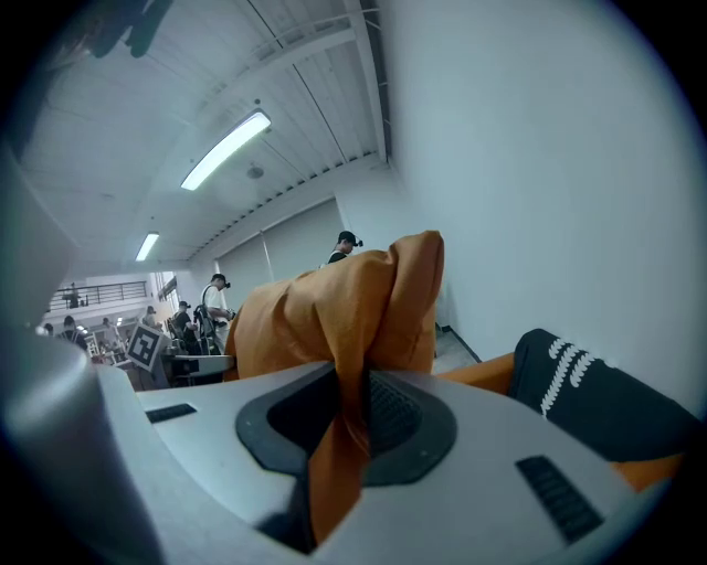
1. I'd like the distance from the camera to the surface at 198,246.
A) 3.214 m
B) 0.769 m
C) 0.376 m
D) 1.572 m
A
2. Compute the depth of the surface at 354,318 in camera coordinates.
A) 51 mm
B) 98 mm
B
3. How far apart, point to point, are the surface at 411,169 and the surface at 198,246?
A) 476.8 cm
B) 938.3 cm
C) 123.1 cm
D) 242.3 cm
A
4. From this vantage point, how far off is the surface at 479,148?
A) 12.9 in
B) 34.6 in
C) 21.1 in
C
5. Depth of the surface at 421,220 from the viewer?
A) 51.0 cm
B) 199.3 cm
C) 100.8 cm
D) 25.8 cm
B
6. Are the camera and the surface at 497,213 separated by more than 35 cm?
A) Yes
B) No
A
